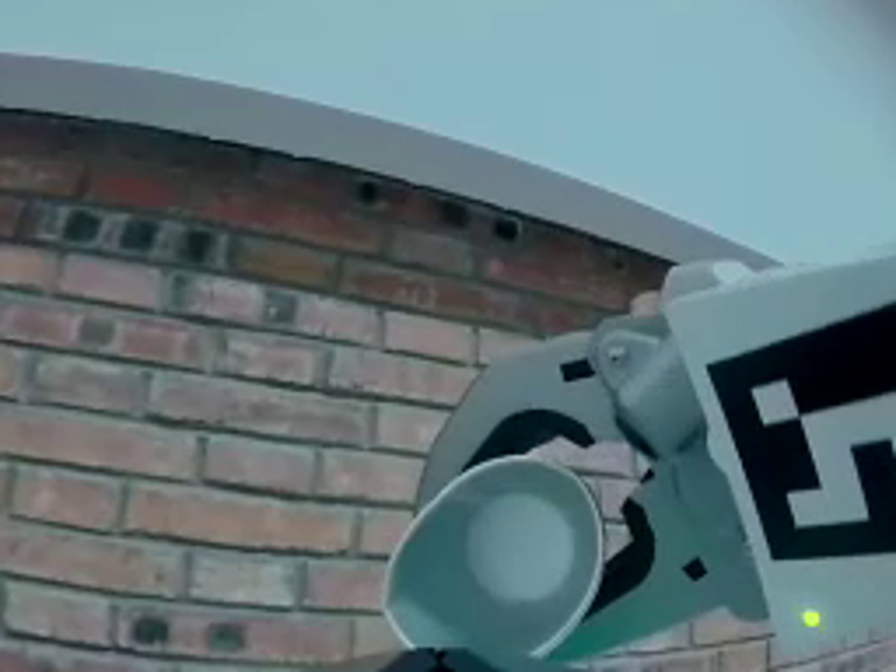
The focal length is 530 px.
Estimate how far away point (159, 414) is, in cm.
50.5
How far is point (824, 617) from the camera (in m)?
0.102
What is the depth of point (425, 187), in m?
0.658
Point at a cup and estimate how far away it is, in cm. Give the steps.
Pixel: (498, 561)
Edge pixels: (393, 554), (600, 554)
Apparent size = 600 - 393 = 207 px
Actual size ≈ 7.0 cm
Distance from the camera = focal length · actual size / apparent size = 530 · 7.0 / 207 = 17.9 cm
